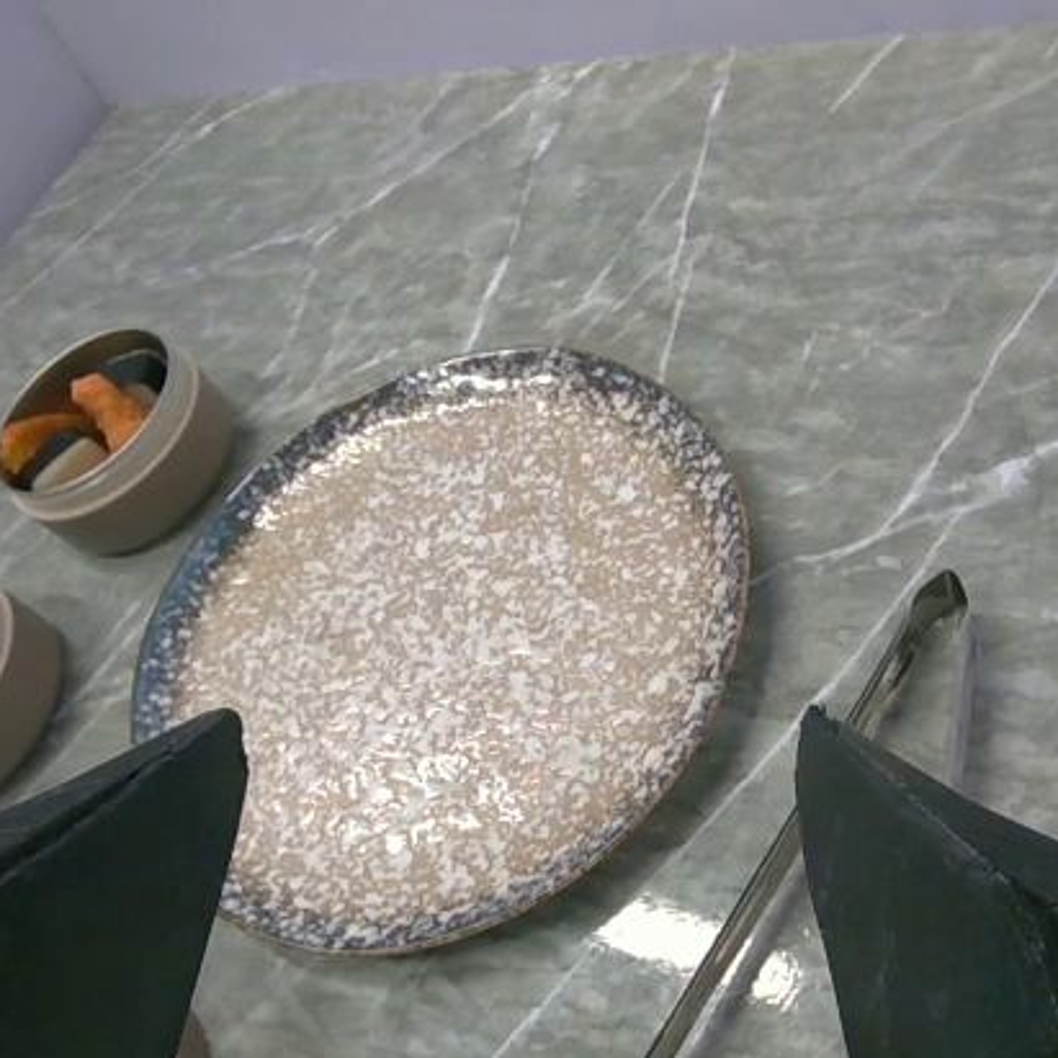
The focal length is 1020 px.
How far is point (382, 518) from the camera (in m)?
0.46
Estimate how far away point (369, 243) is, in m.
0.59
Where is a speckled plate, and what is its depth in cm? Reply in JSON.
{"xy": [464, 606], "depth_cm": 41.9}
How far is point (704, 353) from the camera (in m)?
0.46
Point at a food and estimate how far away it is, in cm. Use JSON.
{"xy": [122, 413], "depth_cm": 50.5}
